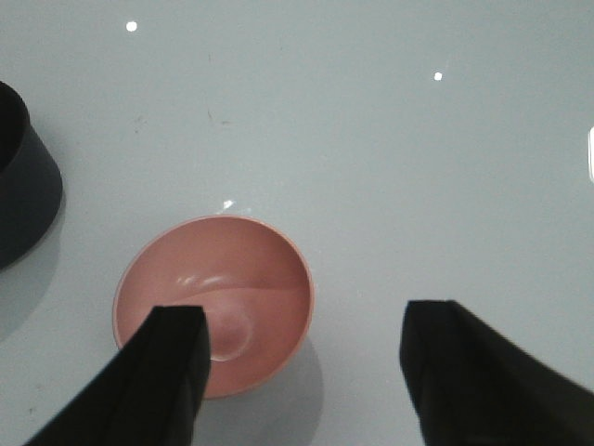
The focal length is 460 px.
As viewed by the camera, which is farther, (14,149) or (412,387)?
(14,149)

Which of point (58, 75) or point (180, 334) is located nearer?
point (180, 334)

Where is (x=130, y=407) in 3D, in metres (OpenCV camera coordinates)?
(-0.027, 0.033, 0.077)

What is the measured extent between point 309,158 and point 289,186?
0.140ft

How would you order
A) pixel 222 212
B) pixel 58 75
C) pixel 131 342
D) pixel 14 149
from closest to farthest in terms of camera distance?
pixel 131 342, pixel 222 212, pixel 14 149, pixel 58 75

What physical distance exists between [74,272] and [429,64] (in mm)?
455

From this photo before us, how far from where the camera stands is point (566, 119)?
50.7 cm

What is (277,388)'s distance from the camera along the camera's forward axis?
0.334 metres

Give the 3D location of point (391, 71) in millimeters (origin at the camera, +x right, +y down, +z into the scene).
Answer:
(118, -171, 555)

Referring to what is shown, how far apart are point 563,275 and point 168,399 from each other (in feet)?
1.321

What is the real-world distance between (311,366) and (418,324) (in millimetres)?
260

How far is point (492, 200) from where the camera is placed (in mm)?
440

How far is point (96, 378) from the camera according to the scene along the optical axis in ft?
0.275

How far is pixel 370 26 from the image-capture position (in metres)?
0.609

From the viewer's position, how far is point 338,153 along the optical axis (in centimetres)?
47.4

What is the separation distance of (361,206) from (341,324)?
0.121 meters

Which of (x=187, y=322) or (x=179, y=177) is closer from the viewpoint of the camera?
(x=187, y=322)

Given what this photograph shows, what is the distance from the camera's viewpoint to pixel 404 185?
0.450 m

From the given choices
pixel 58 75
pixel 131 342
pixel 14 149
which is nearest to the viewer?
pixel 131 342

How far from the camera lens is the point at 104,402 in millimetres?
78

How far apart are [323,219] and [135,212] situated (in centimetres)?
17.6

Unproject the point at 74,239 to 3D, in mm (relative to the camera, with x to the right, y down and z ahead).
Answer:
(-195, 24, 410)

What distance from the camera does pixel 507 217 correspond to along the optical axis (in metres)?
0.428
